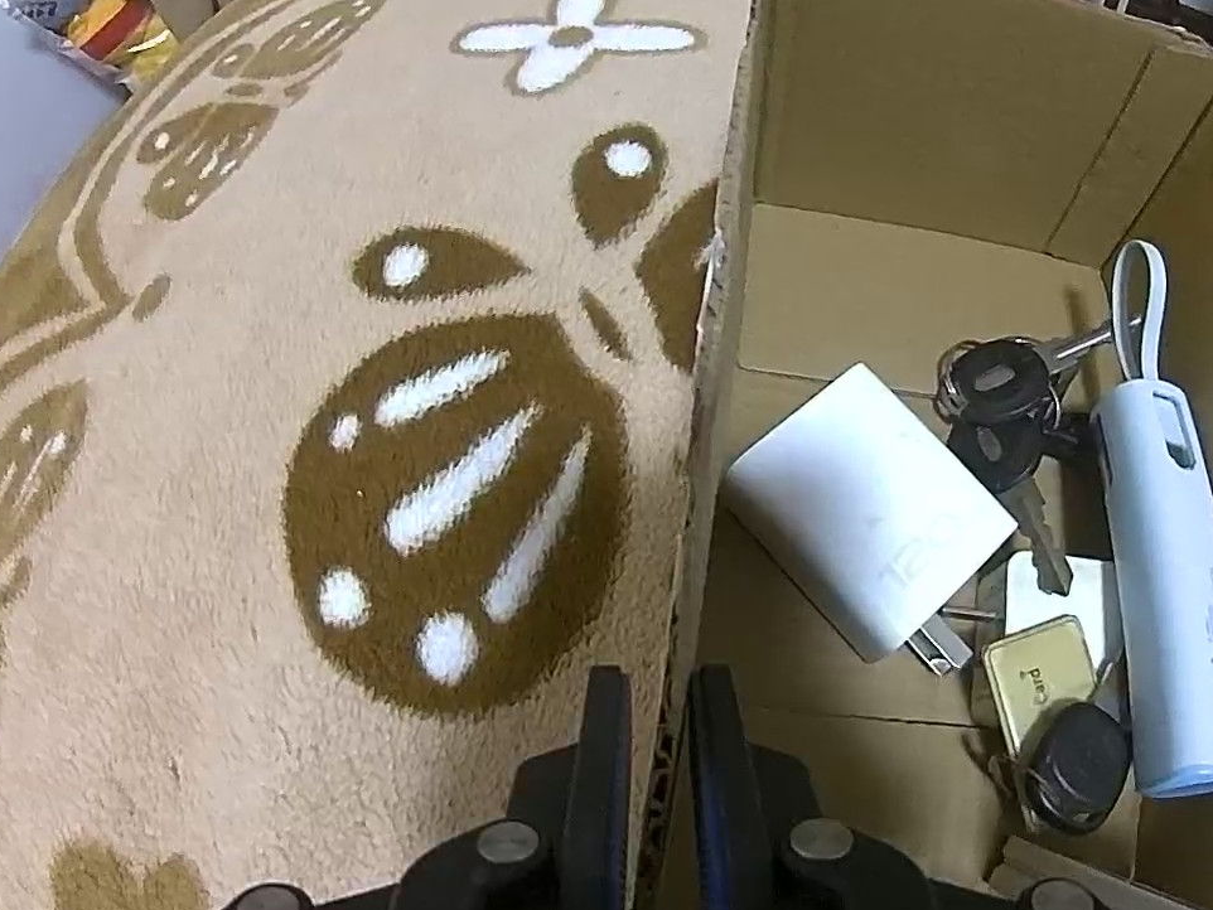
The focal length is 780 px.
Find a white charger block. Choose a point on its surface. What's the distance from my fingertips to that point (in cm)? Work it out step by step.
Where the fingertips would meet: pixel (656, 693), depth ≈ 13.1 cm
White charger block: pixel (860, 506), depth ≈ 18.6 cm
Ahead = object depth - fingertip depth = 18.6 - 13.1 = 5.5 cm
Right of the fingertips ≈ 5.0 cm
Down from the fingertips ≈ -3.1 cm
Distance = √(ahead² + right² + down²) = √(5.5² + 5.0² + (-3.1)²) = 8.1 cm
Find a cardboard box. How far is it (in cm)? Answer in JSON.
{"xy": [952, 141], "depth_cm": 21.2}
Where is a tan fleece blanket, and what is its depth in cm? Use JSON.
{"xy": [279, 494], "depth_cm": 22.4}
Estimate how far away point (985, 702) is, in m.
0.187
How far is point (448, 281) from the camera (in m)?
0.252
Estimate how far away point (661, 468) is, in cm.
22.1
